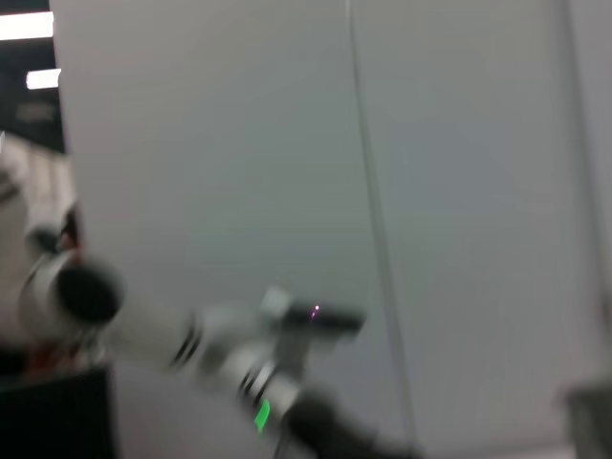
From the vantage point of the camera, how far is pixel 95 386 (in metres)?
0.70

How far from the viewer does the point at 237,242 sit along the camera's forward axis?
0.78m

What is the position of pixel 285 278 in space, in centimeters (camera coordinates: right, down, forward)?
(-3.5, 6.4, 78.2)

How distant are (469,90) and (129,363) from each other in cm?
58.7

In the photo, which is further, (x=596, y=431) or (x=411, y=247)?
(x=411, y=247)

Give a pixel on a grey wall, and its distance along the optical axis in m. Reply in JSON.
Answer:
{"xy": [429, 191], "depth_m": 0.779}

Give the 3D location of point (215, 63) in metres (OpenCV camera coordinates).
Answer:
(-0.128, -0.224, 0.775)

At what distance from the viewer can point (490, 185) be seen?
0.78 meters

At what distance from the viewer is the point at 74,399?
2.253 ft

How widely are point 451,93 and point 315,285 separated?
319mm

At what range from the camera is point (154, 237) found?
777 millimetres

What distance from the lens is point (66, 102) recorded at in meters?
0.77

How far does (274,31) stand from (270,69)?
0.167 ft

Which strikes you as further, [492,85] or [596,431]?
[492,85]

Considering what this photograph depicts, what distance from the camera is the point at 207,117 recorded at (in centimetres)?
77.5

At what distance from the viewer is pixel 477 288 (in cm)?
78.8

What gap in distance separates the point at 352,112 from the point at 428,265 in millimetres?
232
